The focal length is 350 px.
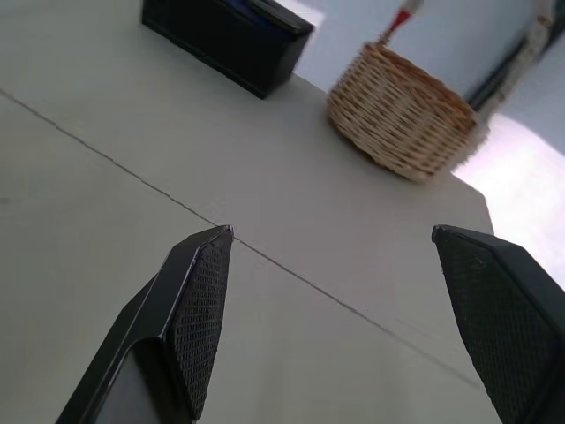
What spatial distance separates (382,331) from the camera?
0.277 metres

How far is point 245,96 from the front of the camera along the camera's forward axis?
463mm

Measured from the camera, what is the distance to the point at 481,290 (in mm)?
75

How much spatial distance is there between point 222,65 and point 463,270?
0.455 metres

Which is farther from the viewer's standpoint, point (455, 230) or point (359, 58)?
point (359, 58)

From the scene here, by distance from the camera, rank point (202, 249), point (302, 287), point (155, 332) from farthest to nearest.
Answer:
point (302, 287) → point (202, 249) → point (155, 332)

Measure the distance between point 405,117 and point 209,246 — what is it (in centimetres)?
43.2

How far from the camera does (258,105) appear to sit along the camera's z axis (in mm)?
462

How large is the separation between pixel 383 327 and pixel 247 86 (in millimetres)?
350

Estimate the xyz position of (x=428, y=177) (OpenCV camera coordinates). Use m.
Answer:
(0.222, -0.051, 0.510)

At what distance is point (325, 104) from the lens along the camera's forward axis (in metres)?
0.570

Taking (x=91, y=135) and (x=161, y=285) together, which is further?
(x=91, y=135)

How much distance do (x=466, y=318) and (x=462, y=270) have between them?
1.1 cm

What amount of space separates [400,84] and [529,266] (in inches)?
16.54

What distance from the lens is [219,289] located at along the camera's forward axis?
0.088 meters

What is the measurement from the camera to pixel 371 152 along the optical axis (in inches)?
18.92

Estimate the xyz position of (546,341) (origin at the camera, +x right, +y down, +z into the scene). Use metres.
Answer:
(0.045, 0.022, 0.058)

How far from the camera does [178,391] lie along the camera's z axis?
6.3 centimetres

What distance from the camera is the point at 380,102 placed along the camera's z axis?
0.449 metres

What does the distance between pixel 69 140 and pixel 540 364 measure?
0.302m

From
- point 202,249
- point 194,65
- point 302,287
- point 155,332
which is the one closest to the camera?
point 155,332

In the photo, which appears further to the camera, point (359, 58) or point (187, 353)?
point (359, 58)

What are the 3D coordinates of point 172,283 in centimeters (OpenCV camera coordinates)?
(-2.0, 1.4, 6.6)
